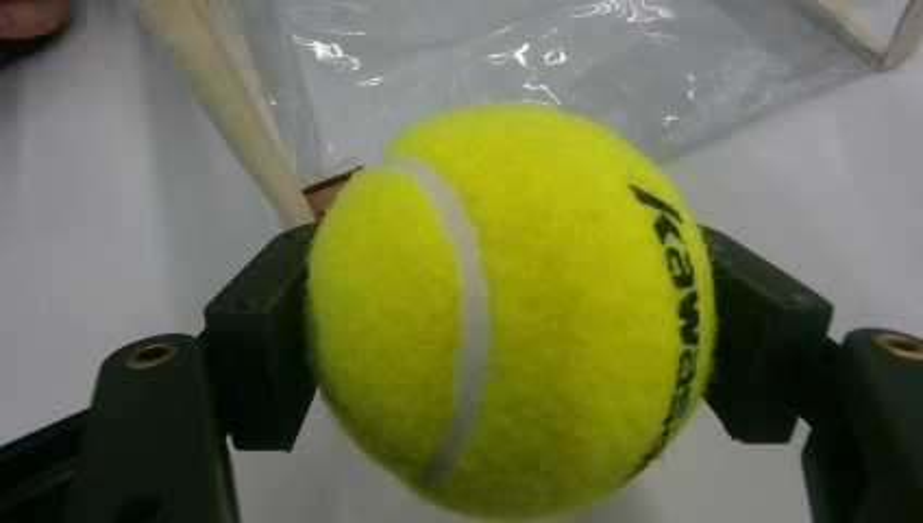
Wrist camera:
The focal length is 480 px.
### Please work out how wide the tennis ball near (510, 277) is. Answer in cm. Format: JSON
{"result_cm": 5.0}

